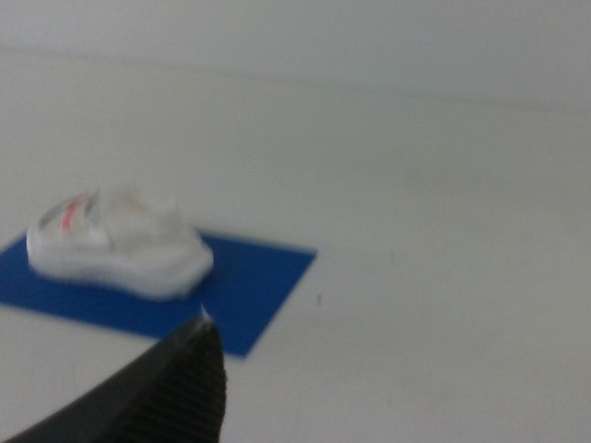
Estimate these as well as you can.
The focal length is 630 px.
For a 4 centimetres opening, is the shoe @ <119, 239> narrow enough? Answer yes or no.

no

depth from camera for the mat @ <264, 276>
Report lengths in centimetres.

I'd estimate 39.4 centimetres.

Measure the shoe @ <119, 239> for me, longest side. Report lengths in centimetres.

Approximately 10.8 centimetres.

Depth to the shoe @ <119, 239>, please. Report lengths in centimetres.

Roughly 37.1 centimetres.

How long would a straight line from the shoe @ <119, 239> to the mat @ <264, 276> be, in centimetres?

That's roughly 8.7 centimetres.

